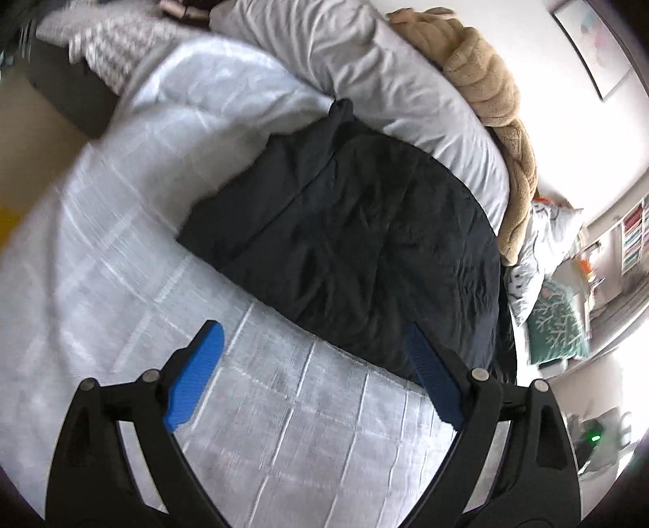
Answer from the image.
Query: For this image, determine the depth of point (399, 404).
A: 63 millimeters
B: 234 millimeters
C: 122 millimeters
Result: B
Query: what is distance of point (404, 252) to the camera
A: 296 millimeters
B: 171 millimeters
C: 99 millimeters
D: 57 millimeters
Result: A
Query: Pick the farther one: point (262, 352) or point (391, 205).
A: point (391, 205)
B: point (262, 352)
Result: A
